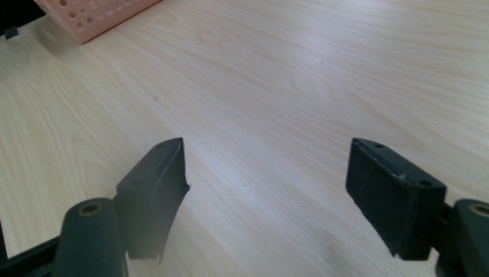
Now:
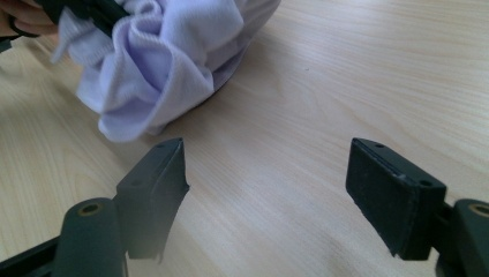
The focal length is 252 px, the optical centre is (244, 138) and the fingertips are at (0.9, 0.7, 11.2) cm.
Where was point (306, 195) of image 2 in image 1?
[323, 189]
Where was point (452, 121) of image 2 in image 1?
[475, 117]
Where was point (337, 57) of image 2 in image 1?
[352, 50]
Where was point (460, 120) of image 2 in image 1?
[483, 116]
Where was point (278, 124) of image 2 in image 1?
[293, 116]
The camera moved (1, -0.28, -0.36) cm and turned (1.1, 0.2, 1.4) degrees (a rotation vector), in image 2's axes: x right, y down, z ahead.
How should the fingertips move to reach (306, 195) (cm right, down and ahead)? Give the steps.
Match in image 1: (323, 189)
Lens distortion: small
With the camera's turn undone = (323, 189) rotated by (-1.1, -0.2, -1.4) degrees = (324, 192)
Parallax in x = 324 - 306 = 18 px
Pixels from centre = 324 - 244 = 80 px
Depth = (focal length * move right - pixels from centre * move ahead) / parallax = (252 * 1 - 80 * (-0.36)) / 18 = (252 - (-28.8)) / 18 = 280.8 / 18 = 15.6 cm
Right of the camera = (x - centre x) * depth / focal length = (306 - 244) * 15.6 / 252 = 3.8 cm
Down from the camera = (y - centre y) * depth / focal length = (195 - 138) * 15.6 / 252 = 3.5 cm
Offset = (right, down, depth) - fingertips = (3.8, 3.5, 15.6) - (0.9, 0.7, 11.2) = (2.9, 2.8, 4.4) cm
Between the fingers? no
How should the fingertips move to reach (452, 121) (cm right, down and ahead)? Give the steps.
Match in image 1: (475, 117)
Lens distortion: small
With the camera's turn undone = (475, 117) rotated by (-1.1, -0.2, -1.4) degrees = (472, 116)
Parallax in x = 472 - 452 = 20 px
Pixels from centre = 472 - 244 = 228 px
Depth = (focal length * move right - pixels from centre * move ahead) / parallax = (252 * 1 - 228 * (-0.36)) / 20 = (252 - (-82.08)) / 20 = 334.08 / 20 = 16.7 cm
Right of the camera ≈ 14.0 cm
Down from the camera ≈ -1.1 cm
Offset = (right, down, depth) - fingertips = (14.0, -1.1, 16.7) - (0.9, 0.7, 11.2) = (13.1, -1.8, 5.5) cm
Between the fingers? no
